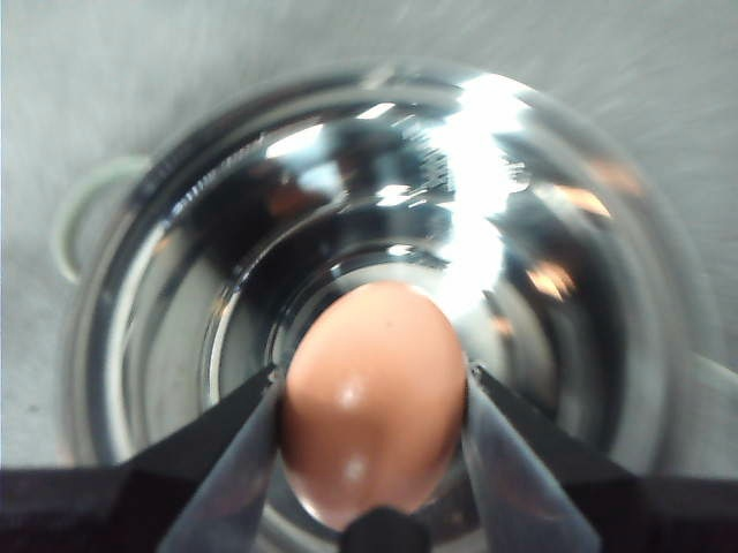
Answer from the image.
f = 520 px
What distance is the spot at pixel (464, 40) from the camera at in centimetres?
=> 40.6
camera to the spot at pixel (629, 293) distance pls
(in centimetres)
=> 19.9
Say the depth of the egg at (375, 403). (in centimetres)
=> 10.4
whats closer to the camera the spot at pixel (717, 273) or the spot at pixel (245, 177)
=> spot at pixel (245, 177)
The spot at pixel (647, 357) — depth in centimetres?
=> 18.8
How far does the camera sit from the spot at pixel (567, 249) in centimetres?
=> 22.3
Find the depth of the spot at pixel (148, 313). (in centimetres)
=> 22.7
